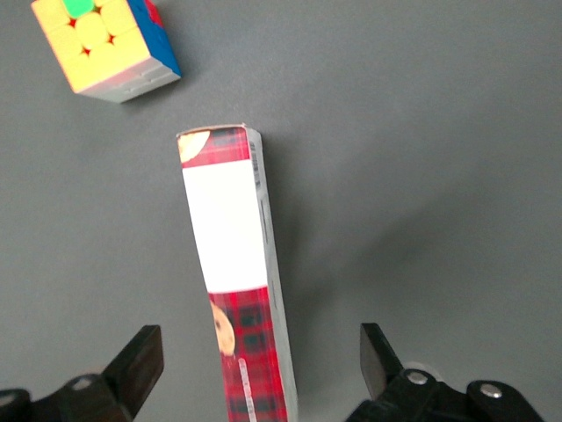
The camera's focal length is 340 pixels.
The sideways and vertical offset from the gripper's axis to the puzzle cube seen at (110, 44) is 9.6 centimeters to the left and 14.9 centimeters up.
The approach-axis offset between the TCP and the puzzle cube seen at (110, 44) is 7.5 centimeters.
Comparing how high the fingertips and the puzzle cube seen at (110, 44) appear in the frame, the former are lower.
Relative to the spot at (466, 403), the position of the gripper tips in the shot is higher.
